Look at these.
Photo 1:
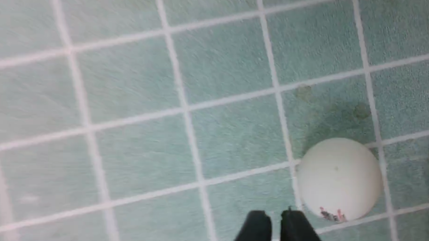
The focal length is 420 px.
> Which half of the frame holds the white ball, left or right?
Right.
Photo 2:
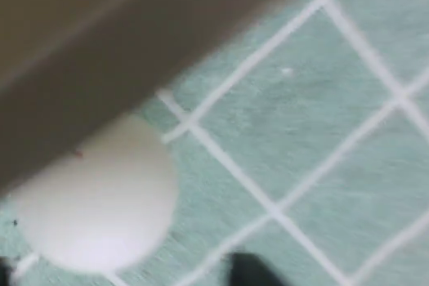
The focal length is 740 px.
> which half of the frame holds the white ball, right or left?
Left.
